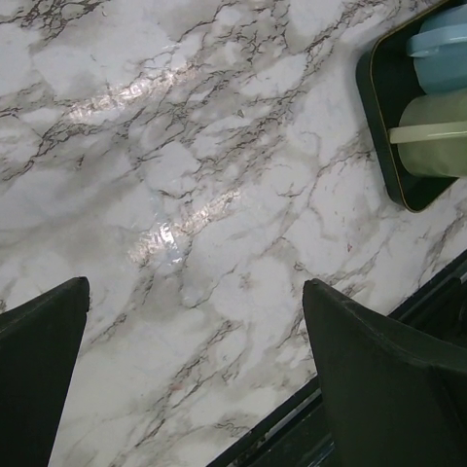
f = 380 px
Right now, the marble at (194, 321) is 6.8 in from the gripper tips.
